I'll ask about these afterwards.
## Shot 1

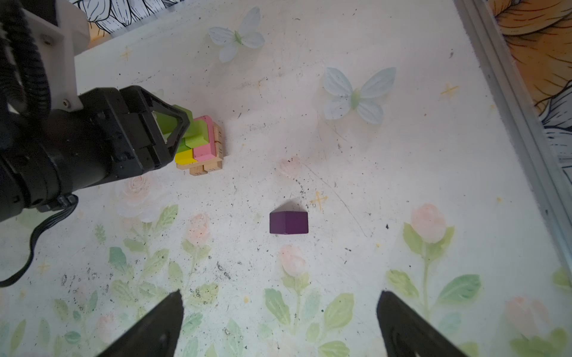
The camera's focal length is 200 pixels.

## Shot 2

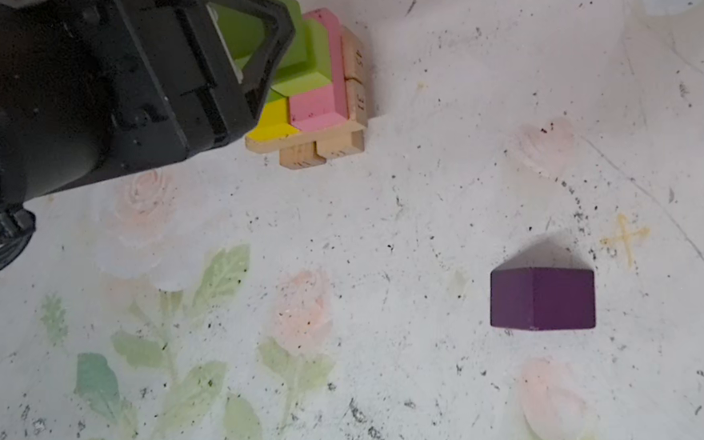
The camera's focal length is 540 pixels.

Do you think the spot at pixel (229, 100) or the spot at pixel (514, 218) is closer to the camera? spot at pixel (229, 100)
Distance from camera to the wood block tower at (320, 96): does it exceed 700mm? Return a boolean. false
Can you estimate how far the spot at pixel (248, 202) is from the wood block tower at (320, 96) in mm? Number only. 101
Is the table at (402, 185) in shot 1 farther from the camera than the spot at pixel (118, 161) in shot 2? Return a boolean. true
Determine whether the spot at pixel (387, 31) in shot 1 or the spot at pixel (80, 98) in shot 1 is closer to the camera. spot at pixel (80, 98) in shot 1
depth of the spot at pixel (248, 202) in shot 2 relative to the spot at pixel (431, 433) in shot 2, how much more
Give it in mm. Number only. 81
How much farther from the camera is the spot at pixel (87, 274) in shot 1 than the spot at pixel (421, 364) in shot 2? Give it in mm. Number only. 52
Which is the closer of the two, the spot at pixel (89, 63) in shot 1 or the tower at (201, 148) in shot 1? tower at (201, 148) in shot 1
